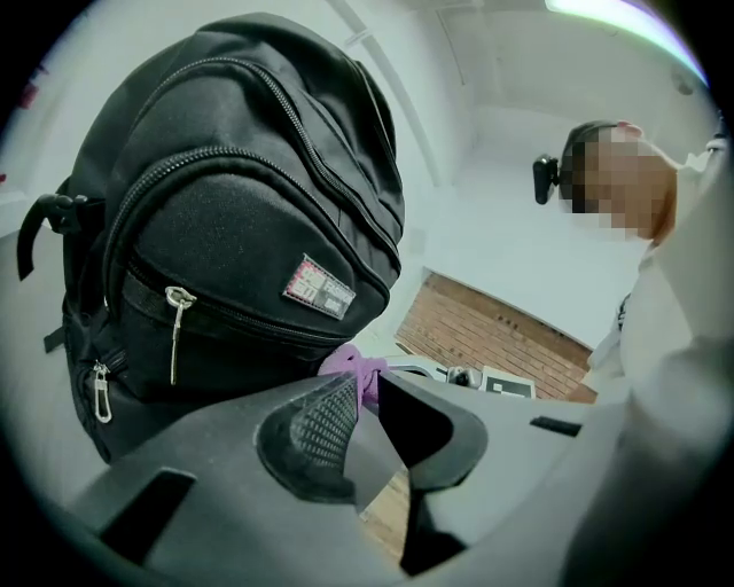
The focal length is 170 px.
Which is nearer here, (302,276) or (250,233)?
(250,233)

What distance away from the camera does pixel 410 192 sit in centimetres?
116.0

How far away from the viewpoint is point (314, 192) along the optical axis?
3.92 inches

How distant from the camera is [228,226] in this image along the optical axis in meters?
0.05

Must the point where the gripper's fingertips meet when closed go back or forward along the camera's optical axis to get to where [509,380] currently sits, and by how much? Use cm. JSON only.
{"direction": "forward", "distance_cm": 3.5}

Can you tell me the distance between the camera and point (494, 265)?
1.16 meters

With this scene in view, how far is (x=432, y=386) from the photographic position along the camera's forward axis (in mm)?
76

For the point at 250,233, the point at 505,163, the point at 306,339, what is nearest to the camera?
the point at 250,233

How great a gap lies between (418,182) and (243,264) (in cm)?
144.5

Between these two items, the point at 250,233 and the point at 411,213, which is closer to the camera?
the point at 250,233

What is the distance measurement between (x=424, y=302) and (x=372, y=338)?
702mm

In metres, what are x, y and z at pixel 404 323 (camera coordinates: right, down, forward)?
(0.347, 0.323, 1.576)

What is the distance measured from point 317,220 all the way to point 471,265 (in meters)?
1.48

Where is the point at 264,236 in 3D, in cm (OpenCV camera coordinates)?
(-4.2, -2.1, 6.3)

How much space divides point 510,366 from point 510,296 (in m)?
0.53

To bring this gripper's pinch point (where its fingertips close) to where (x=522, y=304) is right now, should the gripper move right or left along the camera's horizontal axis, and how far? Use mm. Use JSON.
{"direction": "right", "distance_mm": 1118}

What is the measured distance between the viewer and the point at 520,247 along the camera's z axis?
1071 mm

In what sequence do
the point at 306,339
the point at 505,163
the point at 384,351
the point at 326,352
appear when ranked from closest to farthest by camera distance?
1. the point at 306,339
2. the point at 326,352
3. the point at 384,351
4. the point at 505,163

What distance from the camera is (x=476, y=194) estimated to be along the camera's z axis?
1335 mm

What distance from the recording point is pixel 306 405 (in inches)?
2.40

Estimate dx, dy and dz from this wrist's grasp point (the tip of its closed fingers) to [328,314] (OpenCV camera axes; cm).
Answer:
(-3.4, -3.6, 0.5)

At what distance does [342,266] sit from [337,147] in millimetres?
91

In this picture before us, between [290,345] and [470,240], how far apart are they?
1.57 meters

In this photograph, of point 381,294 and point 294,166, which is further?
point 381,294

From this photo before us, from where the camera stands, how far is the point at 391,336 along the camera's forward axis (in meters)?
1.36

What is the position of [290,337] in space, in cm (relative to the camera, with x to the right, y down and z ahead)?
(-4.5, 2.9, 9.6)

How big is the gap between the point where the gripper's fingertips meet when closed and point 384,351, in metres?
0.93
